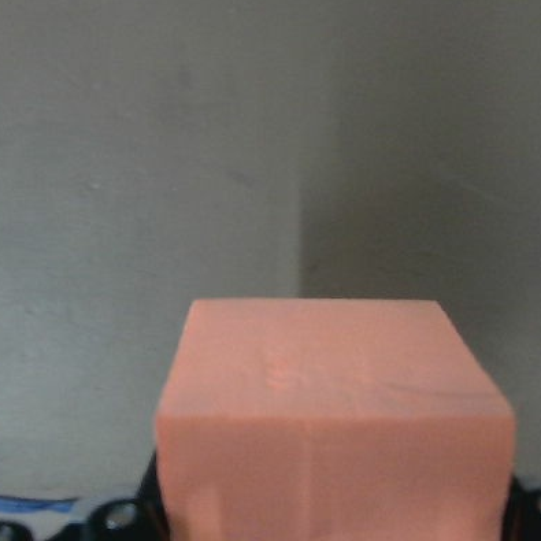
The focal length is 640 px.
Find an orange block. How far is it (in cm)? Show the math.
Location: (325, 418)
Edge pixels: (156, 420), (512, 420)
Apparent size = 512 - 156 = 356 px
Actual size ~ 5.8 cm
Distance from the camera = focal length * actual size / apparent size = 640 * 5.8 / 356 = 10.4 cm
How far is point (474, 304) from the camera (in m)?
0.210
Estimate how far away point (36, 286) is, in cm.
21.3
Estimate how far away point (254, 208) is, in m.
0.206
